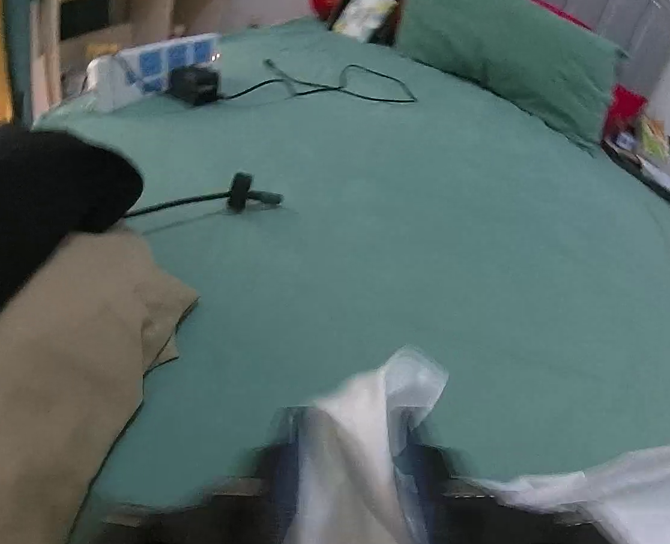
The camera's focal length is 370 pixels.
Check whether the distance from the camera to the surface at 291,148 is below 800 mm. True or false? true
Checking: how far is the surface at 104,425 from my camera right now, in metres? 0.135 m from the camera.
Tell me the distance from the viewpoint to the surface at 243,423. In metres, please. 0.168 m from the camera.
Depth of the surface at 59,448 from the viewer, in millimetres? Close to 109 mm.
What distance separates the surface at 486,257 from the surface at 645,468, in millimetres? Estimated: 228 mm.
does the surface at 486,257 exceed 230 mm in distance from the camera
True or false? true
